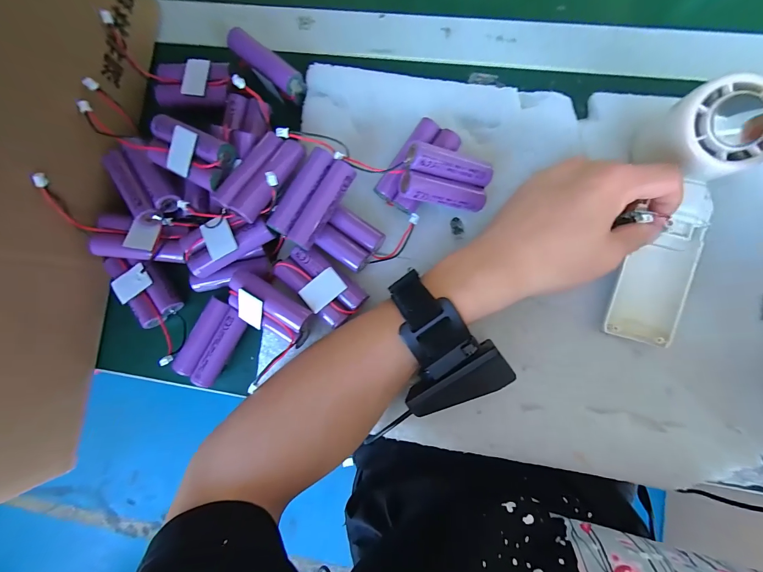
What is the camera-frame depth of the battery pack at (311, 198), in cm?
23.9
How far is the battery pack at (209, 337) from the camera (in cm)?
26.2
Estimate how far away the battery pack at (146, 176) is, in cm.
25.5
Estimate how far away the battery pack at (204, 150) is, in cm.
23.8
